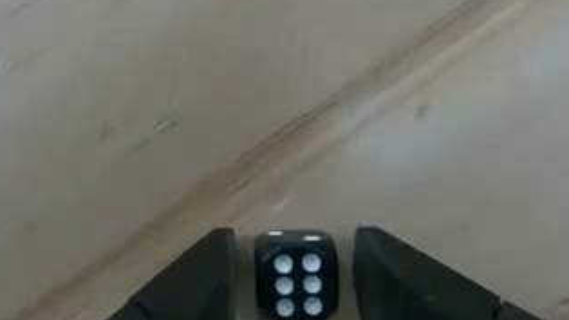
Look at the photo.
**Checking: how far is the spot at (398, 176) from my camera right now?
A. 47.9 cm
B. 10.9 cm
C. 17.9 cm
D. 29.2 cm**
B. 10.9 cm

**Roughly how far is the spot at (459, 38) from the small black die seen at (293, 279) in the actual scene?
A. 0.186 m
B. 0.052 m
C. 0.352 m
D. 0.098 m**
B. 0.052 m

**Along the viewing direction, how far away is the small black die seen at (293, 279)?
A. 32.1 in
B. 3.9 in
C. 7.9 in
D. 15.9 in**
B. 3.9 in

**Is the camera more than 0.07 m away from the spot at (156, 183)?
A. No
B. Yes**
B. Yes

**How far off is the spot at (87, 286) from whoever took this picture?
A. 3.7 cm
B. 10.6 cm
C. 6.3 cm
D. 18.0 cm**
B. 10.6 cm

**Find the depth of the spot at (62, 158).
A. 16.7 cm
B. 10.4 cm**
B. 10.4 cm

